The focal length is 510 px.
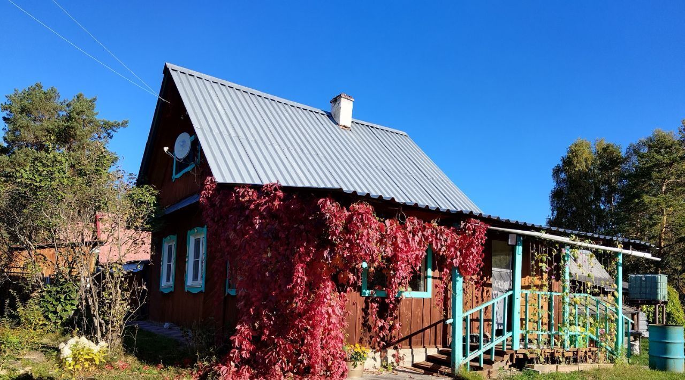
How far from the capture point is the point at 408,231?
7.70 m

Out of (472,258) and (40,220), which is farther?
(40,220)

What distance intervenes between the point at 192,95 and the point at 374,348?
6.54m

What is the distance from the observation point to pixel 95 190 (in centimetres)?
1013

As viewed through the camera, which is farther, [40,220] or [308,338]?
[40,220]

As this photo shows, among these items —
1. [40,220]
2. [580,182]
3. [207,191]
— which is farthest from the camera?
[580,182]

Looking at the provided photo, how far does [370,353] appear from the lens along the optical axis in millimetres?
8672

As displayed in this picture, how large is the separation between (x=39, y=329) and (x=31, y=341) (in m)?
0.32

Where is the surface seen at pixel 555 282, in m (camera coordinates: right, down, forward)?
(4.84, 2.10, 11.65)

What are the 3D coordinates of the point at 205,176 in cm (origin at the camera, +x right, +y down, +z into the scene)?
(-278, -28, 1039)

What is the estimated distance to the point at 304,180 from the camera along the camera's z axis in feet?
30.9

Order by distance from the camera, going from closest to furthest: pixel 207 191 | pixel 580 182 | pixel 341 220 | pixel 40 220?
pixel 341 220 < pixel 207 191 < pixel 40 220 < pixel 580 182

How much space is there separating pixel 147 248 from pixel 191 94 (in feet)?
20.4

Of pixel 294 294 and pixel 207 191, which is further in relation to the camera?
pixel 207 191

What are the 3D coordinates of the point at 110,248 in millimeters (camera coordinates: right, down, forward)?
(-4478, 1121, 9906)

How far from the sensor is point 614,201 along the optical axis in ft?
105

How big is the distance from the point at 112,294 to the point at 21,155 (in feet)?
67.0

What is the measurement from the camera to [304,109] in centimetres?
1348

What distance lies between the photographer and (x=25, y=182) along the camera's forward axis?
1052 centimetres

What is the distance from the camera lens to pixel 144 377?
733cm

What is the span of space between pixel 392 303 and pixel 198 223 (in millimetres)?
4493

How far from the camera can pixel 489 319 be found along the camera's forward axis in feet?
34.7

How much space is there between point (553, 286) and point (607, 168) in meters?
23.8
